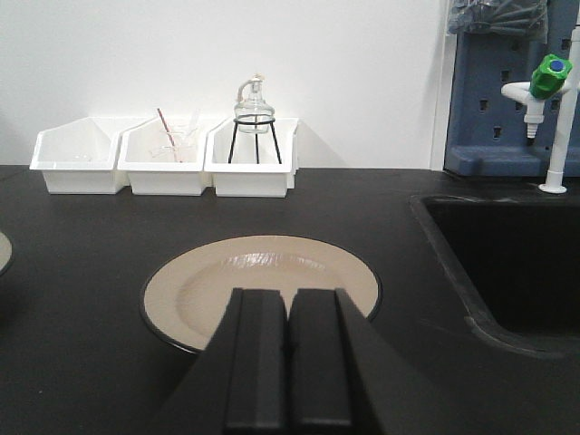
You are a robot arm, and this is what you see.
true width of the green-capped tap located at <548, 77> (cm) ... 4
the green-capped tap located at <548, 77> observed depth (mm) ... 589
